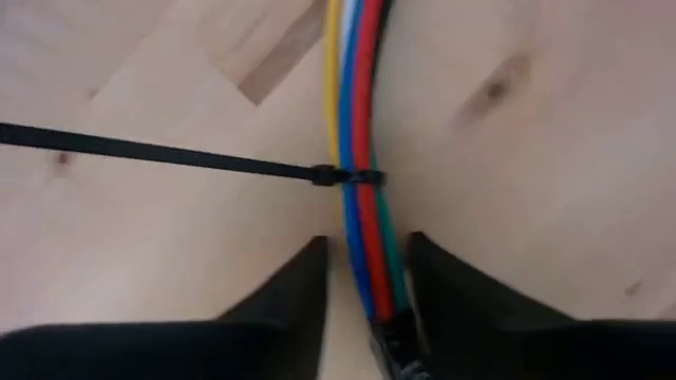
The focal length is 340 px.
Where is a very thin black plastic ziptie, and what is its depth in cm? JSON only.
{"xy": [209, 162], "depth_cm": 10.3}
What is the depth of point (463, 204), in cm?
9.7
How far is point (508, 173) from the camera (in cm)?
9.5
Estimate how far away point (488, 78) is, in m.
0.094
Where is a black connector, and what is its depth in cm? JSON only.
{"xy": [395, 343], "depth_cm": 9.2}
